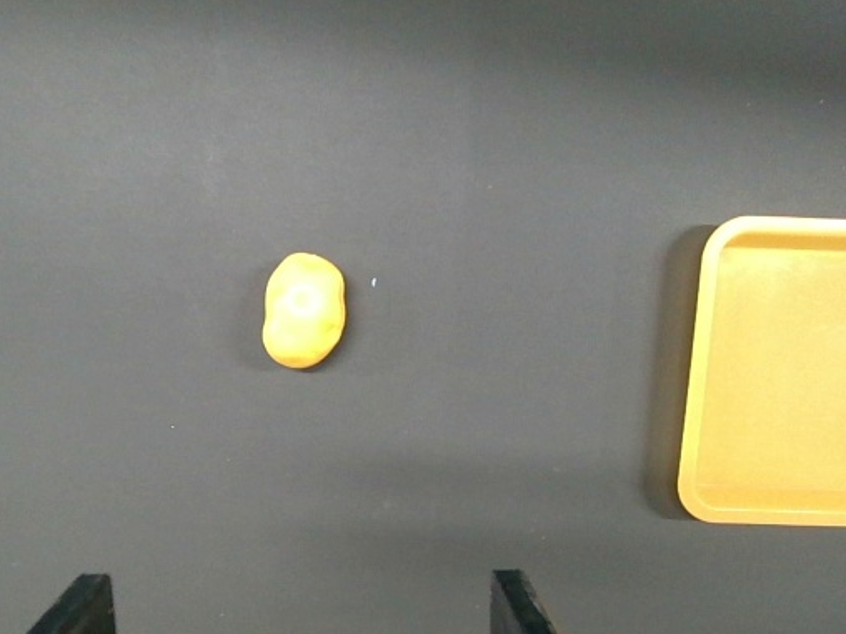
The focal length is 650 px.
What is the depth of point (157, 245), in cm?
55.4
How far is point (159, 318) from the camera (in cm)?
56.3
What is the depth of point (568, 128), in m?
0.543
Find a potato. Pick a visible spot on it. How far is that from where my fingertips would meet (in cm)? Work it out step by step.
Where the fingertips would meet: at (304, 613), depth ≈ 16.4 cm
Potato: at (303, 310), depth ≈ 50.8 cm
Forward = object depth − fingertip depth = 50.8 − 16.4 = 34.4 cm
Right of the fingertips ≈ -2.2 cm
Down from the fingertips ≈ -10.9 cm
Total distance = √(forward² + right² + down²) = √(34.4² + (-2.2)² + (-10.9)²) = 36.2 cm
